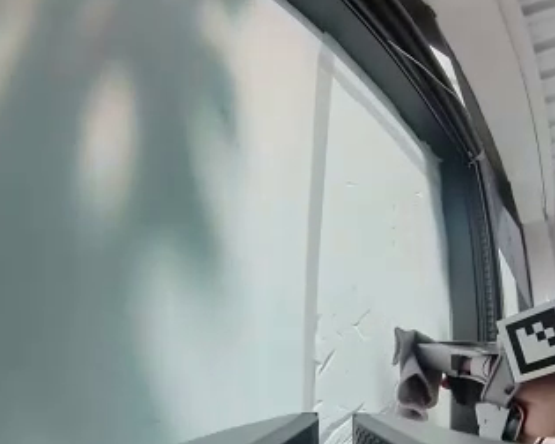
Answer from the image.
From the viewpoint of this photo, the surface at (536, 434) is 0.13m away.
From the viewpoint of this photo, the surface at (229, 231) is 0.20m away.
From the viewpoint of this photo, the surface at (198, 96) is 0.22m away.
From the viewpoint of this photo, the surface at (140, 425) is 0.12m away.
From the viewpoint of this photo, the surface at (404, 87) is 0.44m away.
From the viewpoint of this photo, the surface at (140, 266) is 0.16m away.
